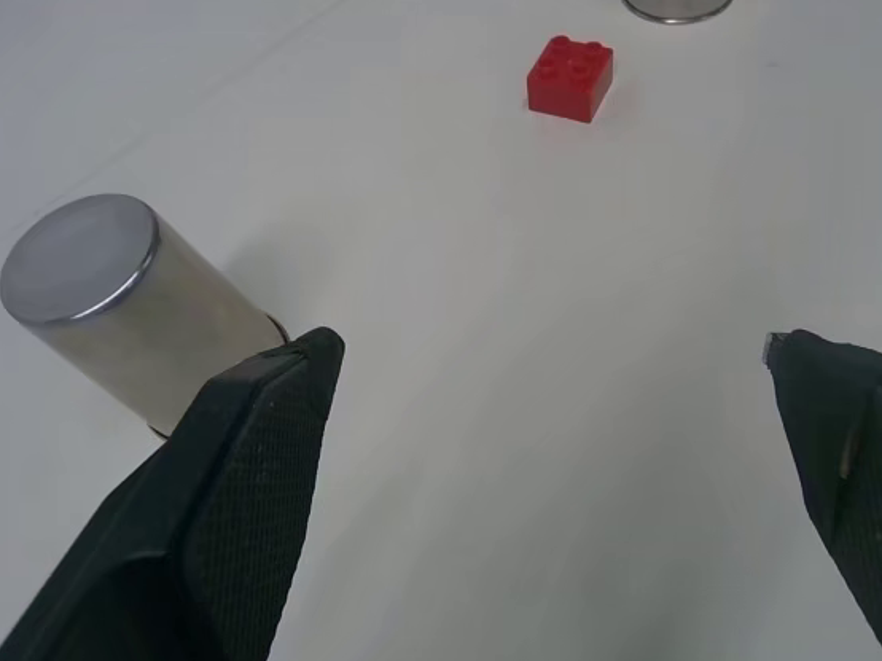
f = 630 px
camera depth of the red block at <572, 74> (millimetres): 276
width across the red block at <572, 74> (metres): 0.037
